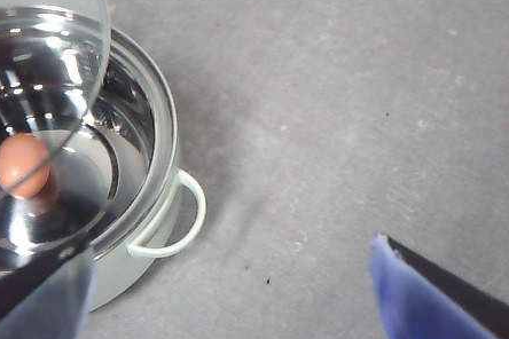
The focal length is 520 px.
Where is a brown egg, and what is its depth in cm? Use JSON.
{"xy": [23, 150], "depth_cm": 42.2}
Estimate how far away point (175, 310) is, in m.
0.464
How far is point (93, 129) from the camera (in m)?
0.493
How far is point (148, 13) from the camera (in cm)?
61.4
